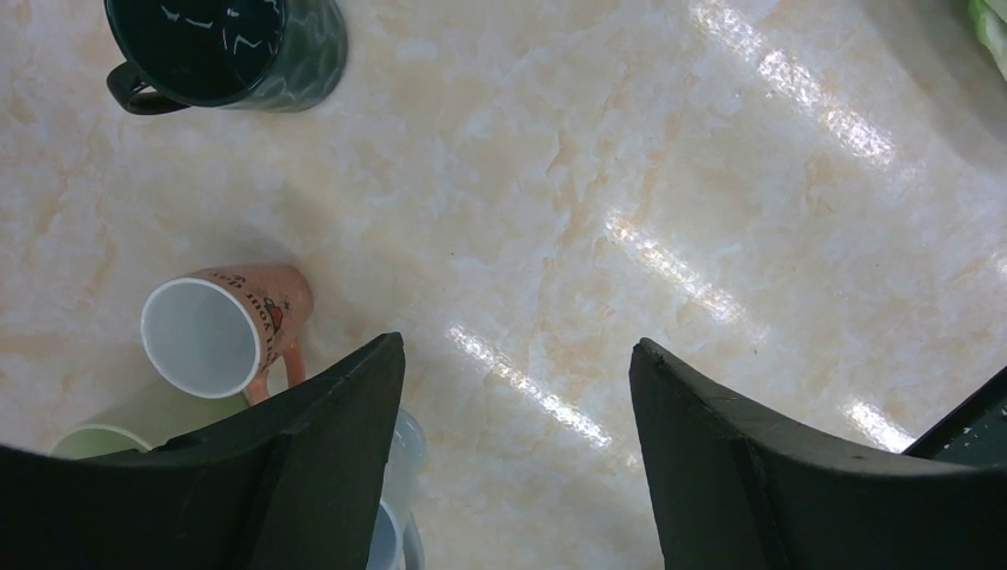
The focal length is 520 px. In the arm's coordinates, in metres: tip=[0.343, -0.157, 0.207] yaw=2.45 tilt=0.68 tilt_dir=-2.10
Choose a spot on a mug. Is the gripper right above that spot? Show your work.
Mug: at (235, 54)
Where the gripper would land: (549, 257)
Gap right in the picture ≈ -0.195 m
Gap up in the picture ≈ 0.127 m
Picture right, in the arm's axes = (cos(yaw), sin(yaw)) = (cos(2.45), sin(2.45)) = (-0.770, 0.638)
Picture up, in the arm's axes = (-sin(yaw), cos(yaw)) = (-0.638, -0.770)
Move = gap right × picture right + gap up × picture up = -0.195 × (-0.770, 0.638) + 0.127 × (-0.638, -0.770) = (0.069, -0.222) m
Goal = tip + move = (0.343, -0.157) + (0.069, -0.222) = (0.412, -0.379) m
Length of the move = √(0.069² + (-0.222)²) = 0.232 m
Lined up (within 0.02 m)? 0.232 ≥ 0.02, so no
